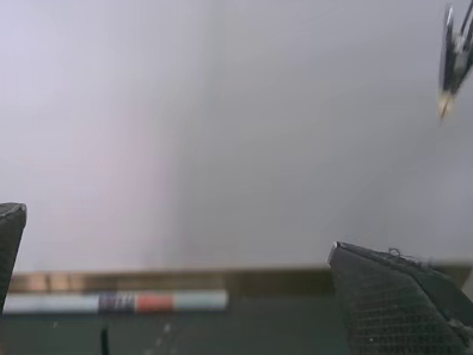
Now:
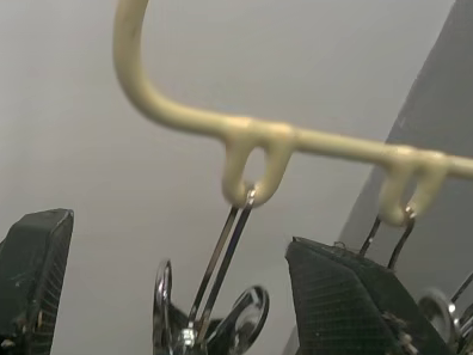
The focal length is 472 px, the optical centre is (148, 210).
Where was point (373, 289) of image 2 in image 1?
on the gripper
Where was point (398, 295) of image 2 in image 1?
on the gripper
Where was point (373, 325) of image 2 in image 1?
on the gripper
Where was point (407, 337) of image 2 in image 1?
on the gripper
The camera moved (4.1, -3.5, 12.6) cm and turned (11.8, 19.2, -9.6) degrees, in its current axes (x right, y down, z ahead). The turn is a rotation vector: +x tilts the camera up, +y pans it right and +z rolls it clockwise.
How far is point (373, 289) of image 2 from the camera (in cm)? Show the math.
Match in image 1: it moves with the camera, so can't triangulate
Depth: about 7.5 cm
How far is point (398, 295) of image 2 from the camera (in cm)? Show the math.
Match in image 1: it moves with the camera, so can't triangulate
Depth: about 7.5 cm
